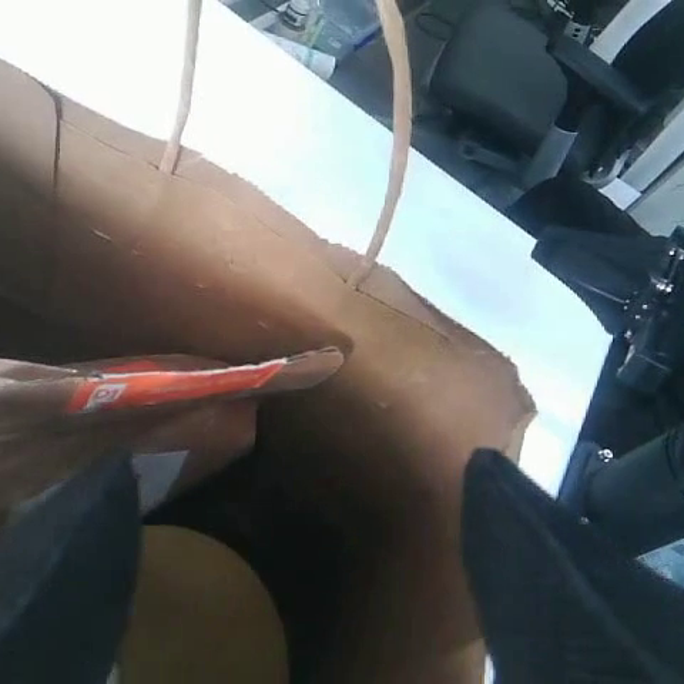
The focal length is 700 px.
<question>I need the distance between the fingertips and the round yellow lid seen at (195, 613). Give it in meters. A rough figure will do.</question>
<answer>0.13 meters</answer>
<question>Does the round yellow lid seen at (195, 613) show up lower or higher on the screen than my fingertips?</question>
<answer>lower</answer>
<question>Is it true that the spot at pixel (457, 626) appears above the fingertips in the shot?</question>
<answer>no</answer>
